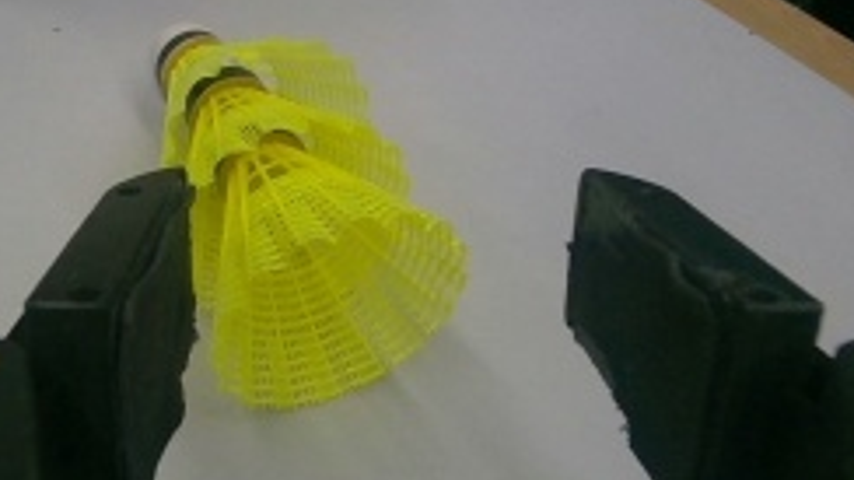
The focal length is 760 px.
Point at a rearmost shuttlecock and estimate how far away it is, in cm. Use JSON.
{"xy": [327, 264], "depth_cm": 20.5}
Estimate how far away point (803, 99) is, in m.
0.335
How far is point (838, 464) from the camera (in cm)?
6.3
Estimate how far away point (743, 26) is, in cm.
37.1
